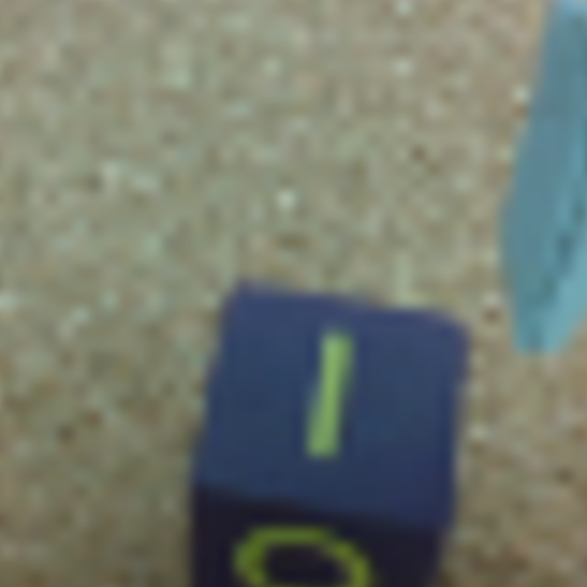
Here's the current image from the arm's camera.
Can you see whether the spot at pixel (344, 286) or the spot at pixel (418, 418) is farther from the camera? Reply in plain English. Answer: Between the spot at pixel (344, 286) and the spot at pixel (418, 418), the more distant from the lens is the spot at pixel (344, 286).
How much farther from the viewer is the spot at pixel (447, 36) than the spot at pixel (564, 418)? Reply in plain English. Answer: Depth-wise, the spot at pixel (447, 36) exceeds the spot at pixel (564, 418) by 2.0 inches.
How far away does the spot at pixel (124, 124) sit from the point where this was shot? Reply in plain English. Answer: In camera coordinates, the spot at pixel (124, 124) has a depth of 11.0 inches.
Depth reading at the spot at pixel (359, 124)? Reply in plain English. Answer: The distance from the camera to the spot at pixel (359, 124) is 11.2 inches.
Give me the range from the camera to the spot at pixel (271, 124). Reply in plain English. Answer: The camera depth at the spot at pixel (271, 124) is 11.1 inches.
